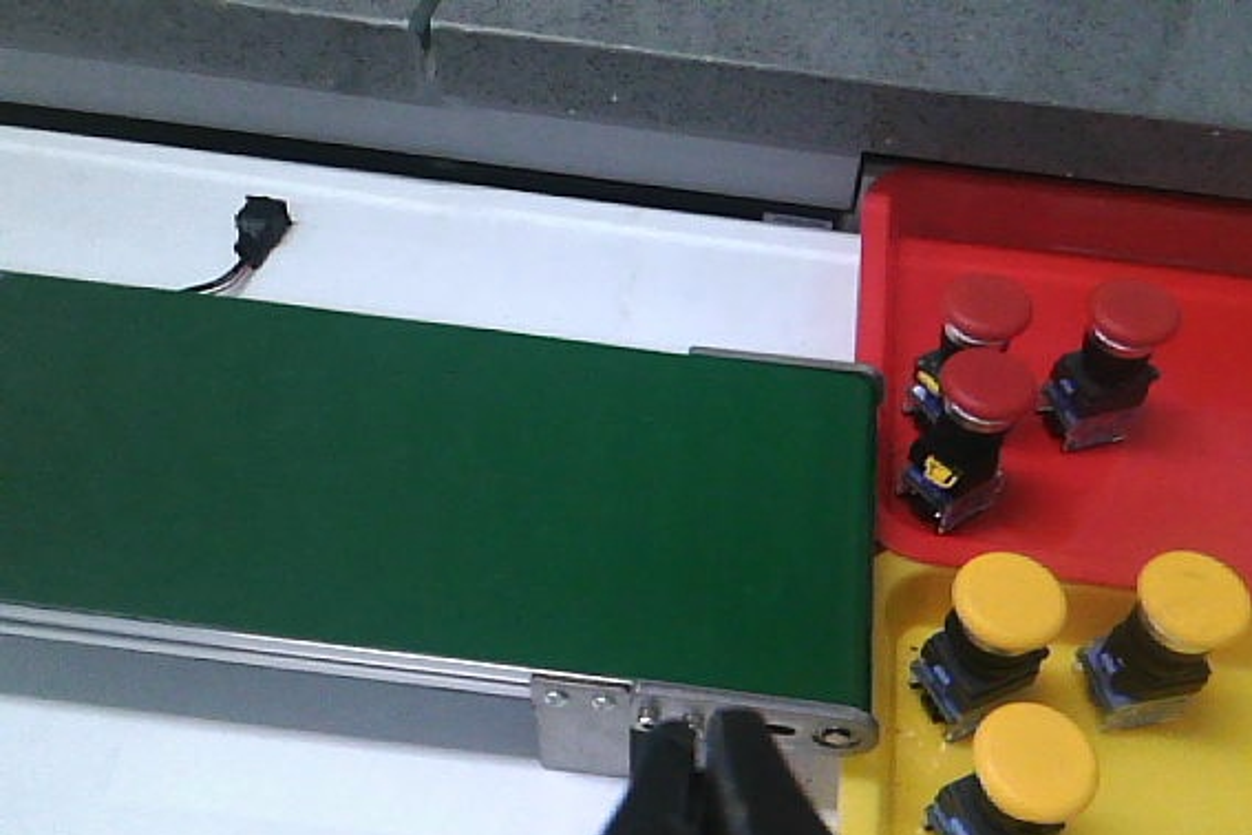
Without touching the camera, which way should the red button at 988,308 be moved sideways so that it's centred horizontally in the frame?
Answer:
left
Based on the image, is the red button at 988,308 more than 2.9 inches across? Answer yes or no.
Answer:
no
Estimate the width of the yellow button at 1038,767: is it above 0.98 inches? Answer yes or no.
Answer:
yes
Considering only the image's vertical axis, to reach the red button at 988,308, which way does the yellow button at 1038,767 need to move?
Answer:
up
